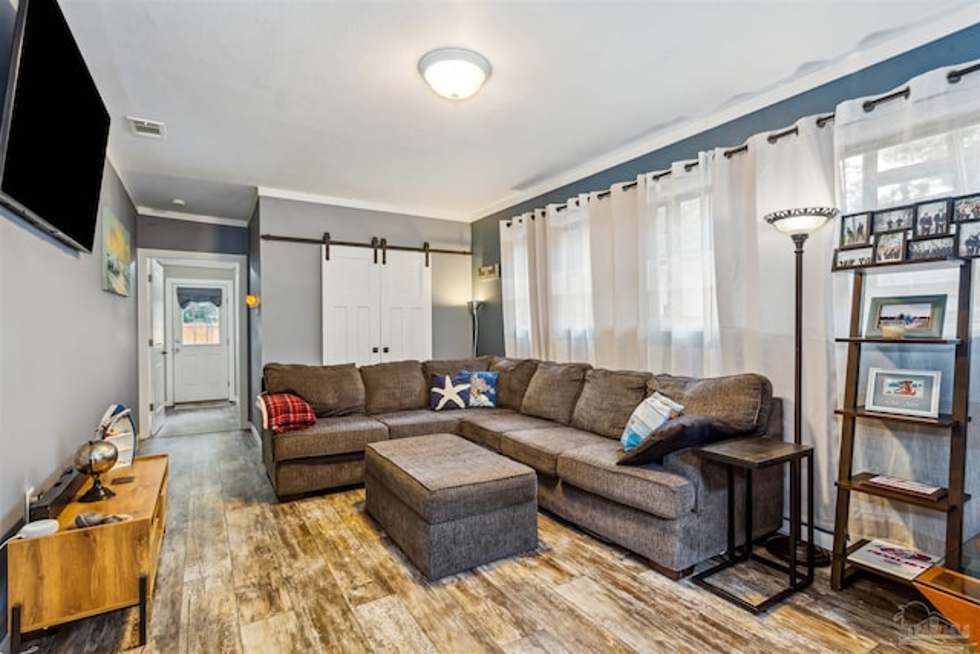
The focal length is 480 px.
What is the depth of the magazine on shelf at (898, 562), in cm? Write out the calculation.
Edge pixels: (847, 557), (938, 561)
True size ≈ 39.8 cm
Size in the image = √((938 - 847)² + (561 - 557)²) = 91 px
Depth = focal length · true size / size in the image = 480 · 39.8 / 91 = 209.9 cm
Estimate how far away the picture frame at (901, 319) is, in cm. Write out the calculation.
Edge pixels: (867, 317), (944, 317)
True size ≈ 33.7 cm
Size in the image = 944 - 867 = 77 px
Depth = focal length · true size / size in the image = 480 · 33.7 / 77 = 210.1 cm
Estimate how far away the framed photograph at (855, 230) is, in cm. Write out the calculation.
Edge pixels: (855, 213), (855, 247)
True size ≈ 15.5 cm
Size in the image = 247 - 213 = 34 px
Depth = focal length · true size / size in the image = 480 · 15.5 / 34 = 218.8 cm
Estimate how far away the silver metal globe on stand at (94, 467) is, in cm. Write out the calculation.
Edge pixels: (97, 439), (97, 501)
True size ≈ 27.6 cm
Size in the image = 501 - 439 = 62 px
Depth = focal length · true size / size in the image = 480 · 27.6 / 62 = 213.7 cm
